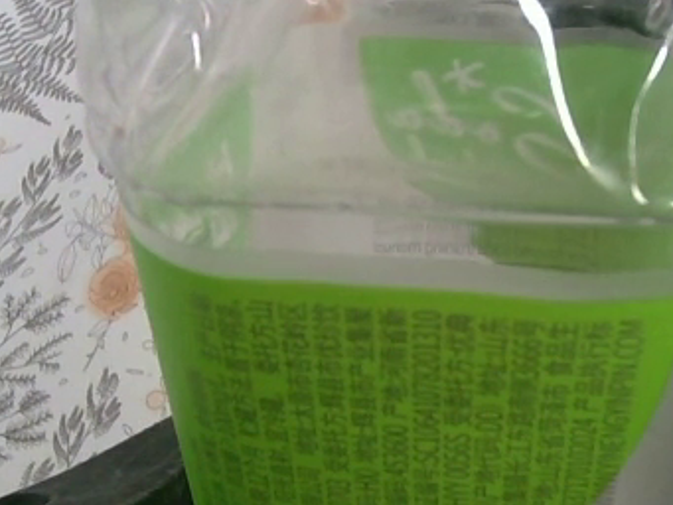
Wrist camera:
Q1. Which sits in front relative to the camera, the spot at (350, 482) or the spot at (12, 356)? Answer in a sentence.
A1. Comparing the spot at (350, 482) and the spot at (12, 356), the smaller distance from the camera belongs to the spot at (350, 482).

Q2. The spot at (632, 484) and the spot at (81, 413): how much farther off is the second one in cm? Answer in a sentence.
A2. How much farther the spot at (81, 413) is than the spot at (632, 484) from the camera: 33.3 centimetres.

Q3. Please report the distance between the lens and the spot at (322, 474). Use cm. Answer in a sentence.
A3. The spot at (322, 474) has a depth from the camera of 6.6 centimetres.

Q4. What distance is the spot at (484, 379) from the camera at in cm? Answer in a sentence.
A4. The estimated depth of the spot at (484, 379) from the camera is 5.9 centimetres.

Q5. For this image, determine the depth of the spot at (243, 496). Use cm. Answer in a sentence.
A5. Relative to the camera, the spot at (243, 496) sits at a depth of 7.0 centimetres.

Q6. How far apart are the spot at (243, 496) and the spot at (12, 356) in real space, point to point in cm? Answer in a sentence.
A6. The distance separating the spot at (243, 496) and the spot at (12, 356) is roughly 37.6 centimetres.

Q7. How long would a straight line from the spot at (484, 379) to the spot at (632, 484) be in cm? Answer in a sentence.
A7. distance from the spot at (484, 379) to the spot at (632, 484) is roughly 1.7 centimetres

